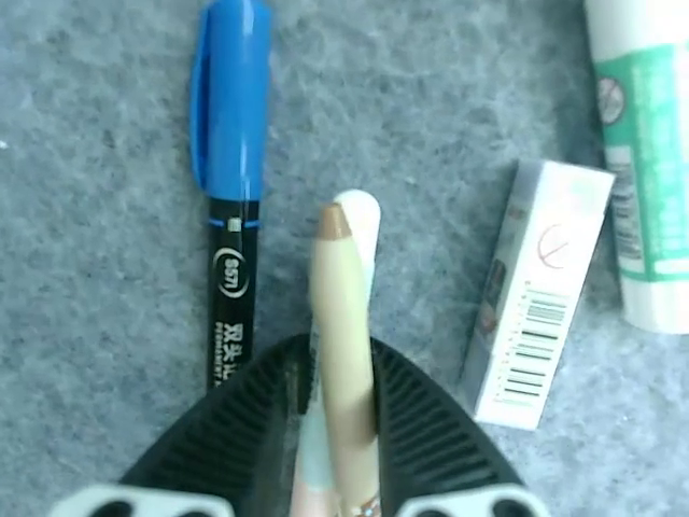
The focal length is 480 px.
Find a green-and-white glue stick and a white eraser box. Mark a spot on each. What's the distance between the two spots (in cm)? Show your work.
Green-and-white glue stick: pixel (645, 163), depth: about 9.8 cm
White eraser box: pixel (538, 292), depth: about 10.3 cm
Gap across the image: about 3.3 cm
Depth gap = 10.3 - 9.8 = 0.5 cm
Straight-line distance = sqrt(gap across the image^2 + depth gap^2) = sqrt(3.3^2 + 0.5^2) = 3.3 cm
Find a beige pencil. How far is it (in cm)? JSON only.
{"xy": [343, 292], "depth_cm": 9.5}
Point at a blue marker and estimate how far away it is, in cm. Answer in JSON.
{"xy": [230, 120], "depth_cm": 9.7}
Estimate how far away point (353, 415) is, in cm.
10.5
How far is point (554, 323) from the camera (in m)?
0.10
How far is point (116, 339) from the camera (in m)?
0.12
